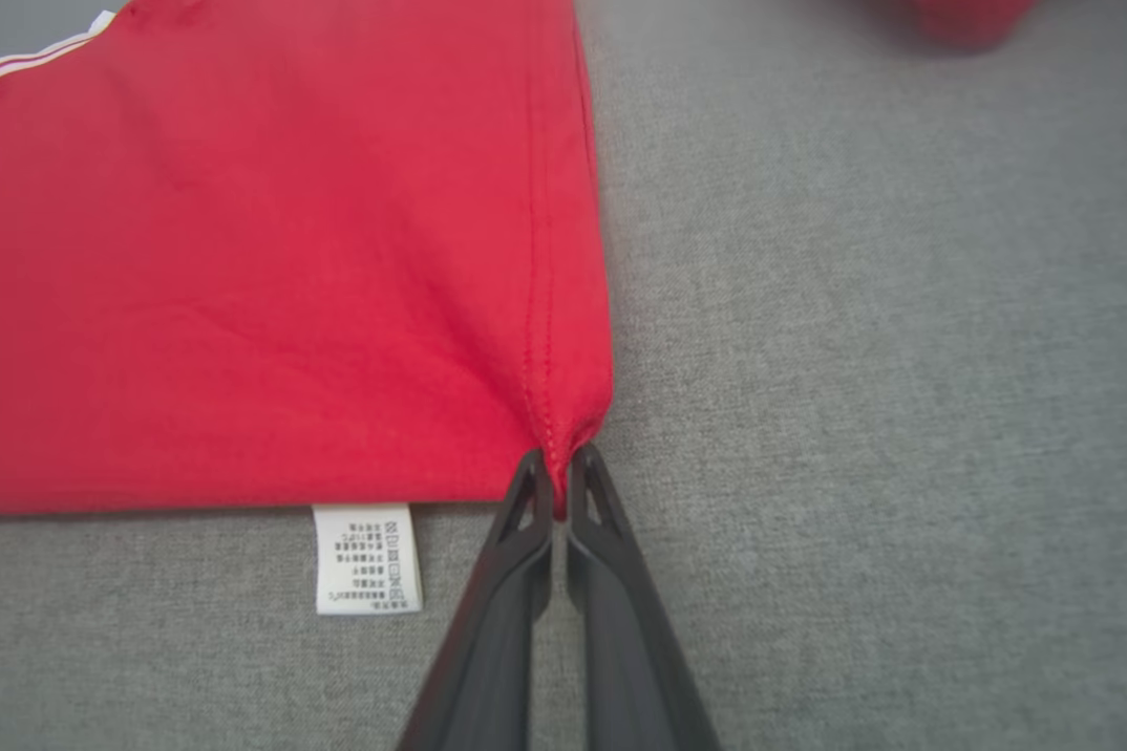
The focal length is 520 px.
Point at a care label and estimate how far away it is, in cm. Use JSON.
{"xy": [366, 558], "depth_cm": 11.7}
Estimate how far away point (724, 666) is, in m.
0.10
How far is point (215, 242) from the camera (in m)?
0.16
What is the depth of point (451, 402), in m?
0.12
